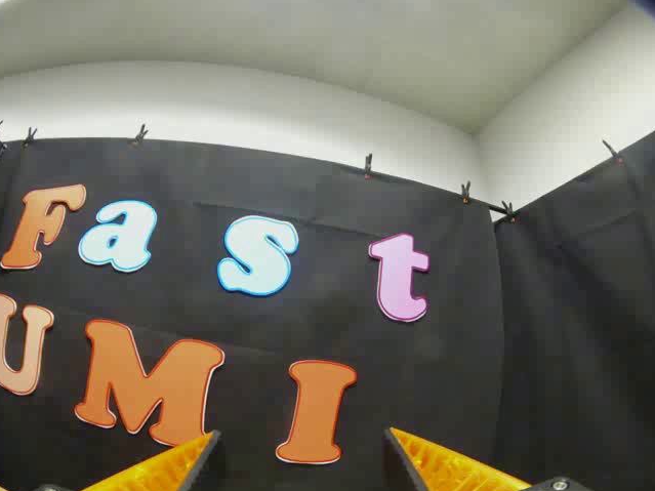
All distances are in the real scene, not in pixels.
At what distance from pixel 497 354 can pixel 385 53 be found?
2.276 meters

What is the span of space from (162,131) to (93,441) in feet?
5.525

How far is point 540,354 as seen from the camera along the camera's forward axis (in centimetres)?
70.8

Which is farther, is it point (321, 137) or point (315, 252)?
point (321, 137)

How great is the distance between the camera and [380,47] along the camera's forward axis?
193.7cm

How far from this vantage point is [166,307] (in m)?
0.701

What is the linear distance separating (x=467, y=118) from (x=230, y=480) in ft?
9.948

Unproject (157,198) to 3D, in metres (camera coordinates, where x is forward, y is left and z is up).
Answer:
(0.861, 0.494, 0.172)

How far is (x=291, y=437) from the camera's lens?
1.987 ft

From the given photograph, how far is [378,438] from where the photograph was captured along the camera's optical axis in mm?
642

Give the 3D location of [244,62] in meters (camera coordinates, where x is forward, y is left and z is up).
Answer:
(2.053, 0.578, 1.605)

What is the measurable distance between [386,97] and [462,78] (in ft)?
2.146

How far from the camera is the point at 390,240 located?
0.943 meters

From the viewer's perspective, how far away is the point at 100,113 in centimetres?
148.1

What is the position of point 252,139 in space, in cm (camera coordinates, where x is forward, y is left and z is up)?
(171.2, 40.3, 68.2)

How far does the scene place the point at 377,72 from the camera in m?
2.149

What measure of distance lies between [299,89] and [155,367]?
2.164 m

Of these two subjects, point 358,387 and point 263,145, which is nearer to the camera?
point 358,387

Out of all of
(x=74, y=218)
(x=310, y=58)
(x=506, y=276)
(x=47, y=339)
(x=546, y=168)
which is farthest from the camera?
(x=310, y=58)

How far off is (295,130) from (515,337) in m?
1.666

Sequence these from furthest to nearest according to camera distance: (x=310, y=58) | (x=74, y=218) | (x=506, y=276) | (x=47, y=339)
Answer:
1. (x=310, y=58)
2. (x=506, y=276)
3. (x=74, y=218)
4. (x=47, y=339)

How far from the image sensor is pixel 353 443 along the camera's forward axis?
626 millimetres

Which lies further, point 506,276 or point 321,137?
point 321,137
